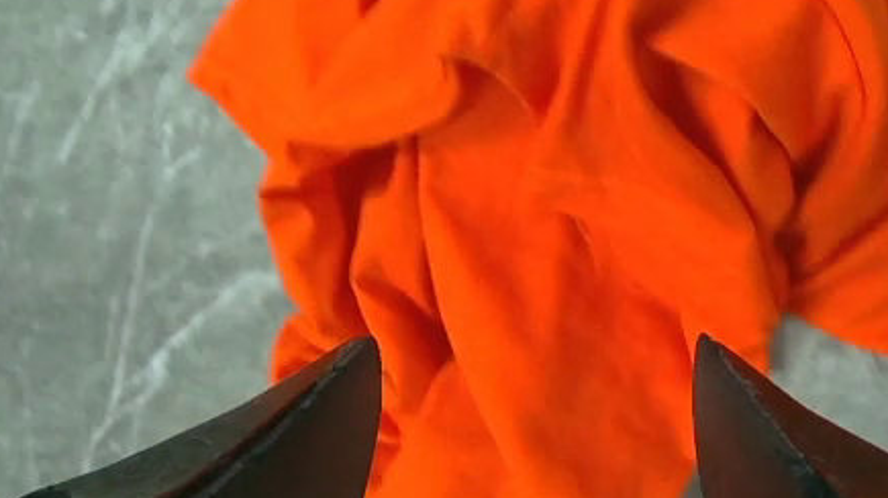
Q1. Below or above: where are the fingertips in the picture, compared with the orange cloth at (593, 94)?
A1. Below.

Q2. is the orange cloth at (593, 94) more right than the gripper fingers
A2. Yes.

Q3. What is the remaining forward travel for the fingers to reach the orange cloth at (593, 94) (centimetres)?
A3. 9.1

